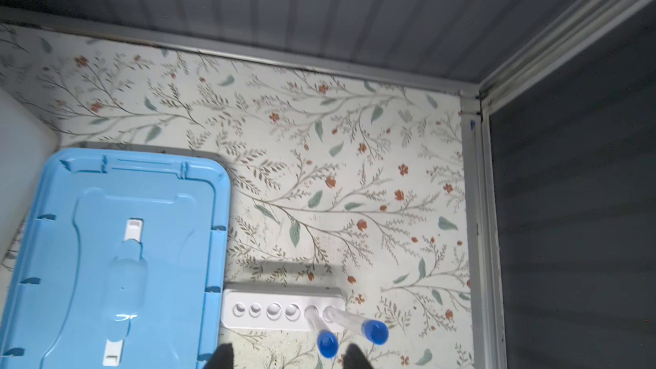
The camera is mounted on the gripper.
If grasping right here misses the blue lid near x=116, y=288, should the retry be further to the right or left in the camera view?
left

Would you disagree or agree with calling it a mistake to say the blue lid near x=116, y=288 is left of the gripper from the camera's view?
disagree

